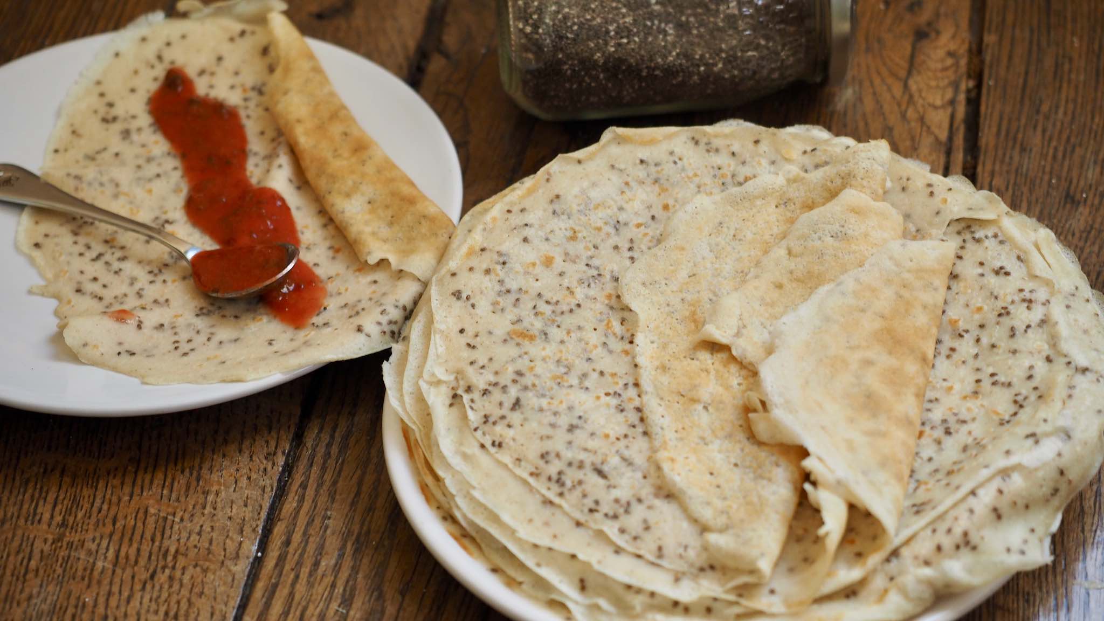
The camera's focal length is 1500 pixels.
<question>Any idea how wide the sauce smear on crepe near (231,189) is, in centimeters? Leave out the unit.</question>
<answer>2.9</answer>
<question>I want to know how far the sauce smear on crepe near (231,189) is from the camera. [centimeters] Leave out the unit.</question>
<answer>60.6</answer>
